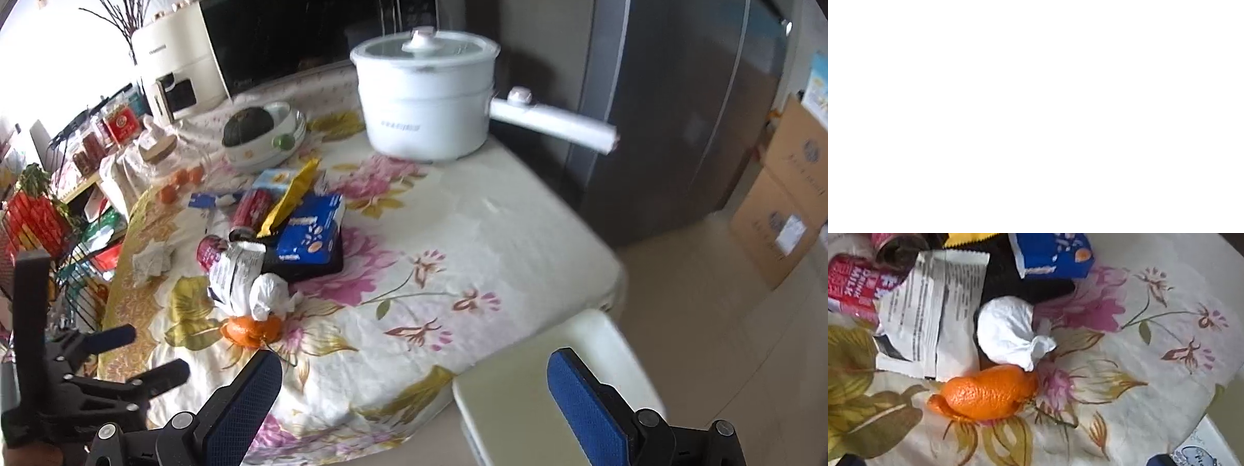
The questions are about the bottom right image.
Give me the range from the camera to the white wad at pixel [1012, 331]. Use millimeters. 217 millimeters.
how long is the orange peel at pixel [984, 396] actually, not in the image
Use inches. 2.9 inches.
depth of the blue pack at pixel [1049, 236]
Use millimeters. 241 millimeters.
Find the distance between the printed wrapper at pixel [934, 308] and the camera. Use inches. 8.4 inches.
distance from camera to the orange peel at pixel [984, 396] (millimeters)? 207 millimeters.
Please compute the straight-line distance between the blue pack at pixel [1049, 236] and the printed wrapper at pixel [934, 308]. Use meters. 0.106 meters.
